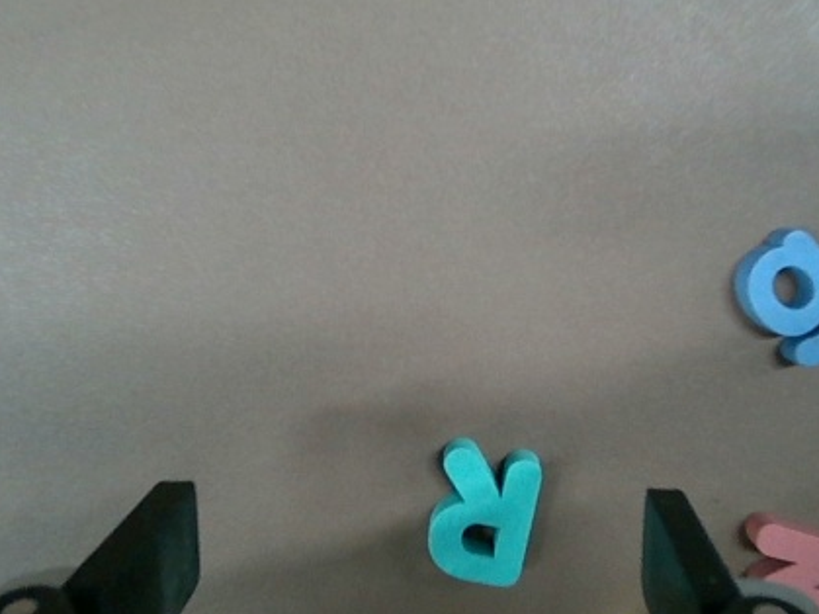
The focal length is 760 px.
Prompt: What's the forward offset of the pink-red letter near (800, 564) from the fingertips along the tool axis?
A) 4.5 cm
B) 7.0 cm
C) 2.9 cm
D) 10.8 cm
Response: C) 2.9 cm

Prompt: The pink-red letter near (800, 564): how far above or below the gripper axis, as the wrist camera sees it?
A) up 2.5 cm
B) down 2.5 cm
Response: B) down 2.5 cm

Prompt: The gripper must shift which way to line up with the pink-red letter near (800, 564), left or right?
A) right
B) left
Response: A) right

